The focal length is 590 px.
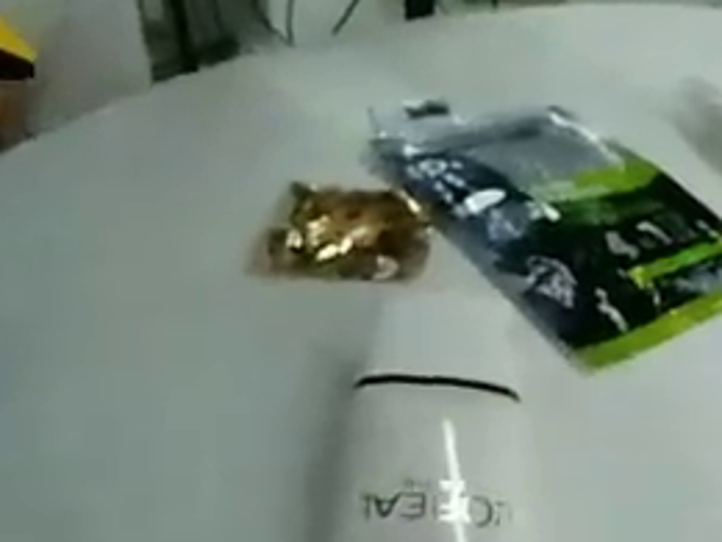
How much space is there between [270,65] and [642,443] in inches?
14.19

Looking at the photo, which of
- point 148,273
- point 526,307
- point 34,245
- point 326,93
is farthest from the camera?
point 326,93

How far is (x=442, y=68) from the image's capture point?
14.99 inches

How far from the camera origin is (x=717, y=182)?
26.5cm

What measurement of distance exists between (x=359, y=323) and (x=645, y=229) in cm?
12.8

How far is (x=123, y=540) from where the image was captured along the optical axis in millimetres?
138

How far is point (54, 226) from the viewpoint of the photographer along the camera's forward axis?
0.271 meters

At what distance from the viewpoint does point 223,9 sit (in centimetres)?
174.6

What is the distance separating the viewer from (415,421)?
0.433ft

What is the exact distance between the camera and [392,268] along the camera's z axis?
21.2 cm

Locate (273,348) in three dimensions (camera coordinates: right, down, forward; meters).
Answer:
(-0.028, 0.024, 0.188)

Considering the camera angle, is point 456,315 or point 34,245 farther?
point 34,245

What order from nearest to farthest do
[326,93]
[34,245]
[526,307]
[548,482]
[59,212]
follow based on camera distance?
1. [548,482]
2. [526,307]
3. [34,245]
4. [59,212]
5. [326,93]

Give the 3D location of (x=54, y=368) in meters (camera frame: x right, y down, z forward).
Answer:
(-0.112, 0.029, 0.192)

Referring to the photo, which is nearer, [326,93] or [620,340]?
[620,340]

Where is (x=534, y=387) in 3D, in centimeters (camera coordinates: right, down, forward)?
(5.2, 3.4, 16.8)

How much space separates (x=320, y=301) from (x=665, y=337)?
119 mm

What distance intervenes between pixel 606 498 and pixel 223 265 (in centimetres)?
16.0

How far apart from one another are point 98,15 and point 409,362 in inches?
67.74

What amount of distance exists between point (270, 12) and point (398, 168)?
170.0 cm

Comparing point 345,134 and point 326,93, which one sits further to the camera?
point 326,93

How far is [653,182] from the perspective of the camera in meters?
0.257

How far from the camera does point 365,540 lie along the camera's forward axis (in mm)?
111
